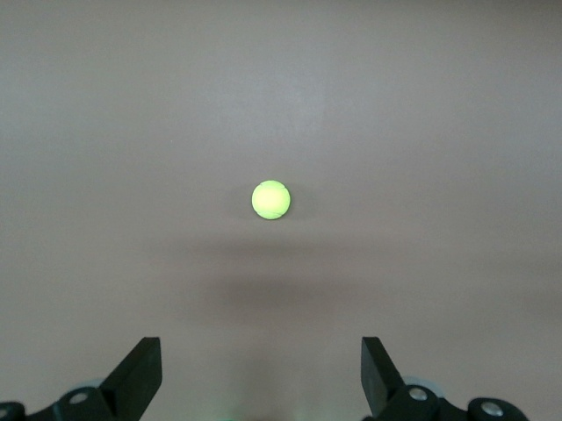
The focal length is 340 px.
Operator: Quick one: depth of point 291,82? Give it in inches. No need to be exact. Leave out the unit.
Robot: 23
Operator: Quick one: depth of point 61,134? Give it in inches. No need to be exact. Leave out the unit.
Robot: 24
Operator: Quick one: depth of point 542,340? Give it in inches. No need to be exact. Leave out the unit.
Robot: 26
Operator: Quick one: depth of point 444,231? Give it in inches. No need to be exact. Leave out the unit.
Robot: 24
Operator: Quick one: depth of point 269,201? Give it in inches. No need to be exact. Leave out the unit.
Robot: 22
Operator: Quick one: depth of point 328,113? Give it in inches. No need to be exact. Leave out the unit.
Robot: 23
